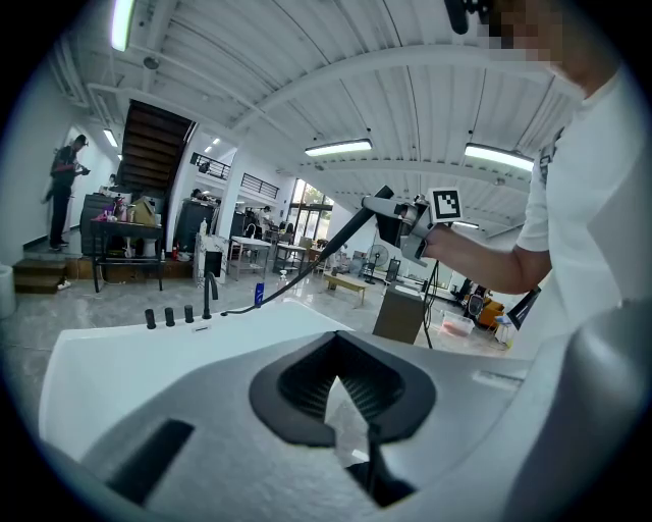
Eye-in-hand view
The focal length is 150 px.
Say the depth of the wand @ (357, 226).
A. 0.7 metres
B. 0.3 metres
B
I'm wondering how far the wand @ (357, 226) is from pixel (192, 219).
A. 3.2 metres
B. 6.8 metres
A
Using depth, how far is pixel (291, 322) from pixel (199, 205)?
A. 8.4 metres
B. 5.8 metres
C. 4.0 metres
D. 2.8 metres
D
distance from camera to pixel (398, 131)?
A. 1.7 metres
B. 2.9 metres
A
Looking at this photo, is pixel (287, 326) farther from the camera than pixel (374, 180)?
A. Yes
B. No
B
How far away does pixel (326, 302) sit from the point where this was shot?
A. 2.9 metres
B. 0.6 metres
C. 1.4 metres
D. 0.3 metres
A
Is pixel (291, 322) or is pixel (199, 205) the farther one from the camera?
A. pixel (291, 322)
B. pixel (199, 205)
B
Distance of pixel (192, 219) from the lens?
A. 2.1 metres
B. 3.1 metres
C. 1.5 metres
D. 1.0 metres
A
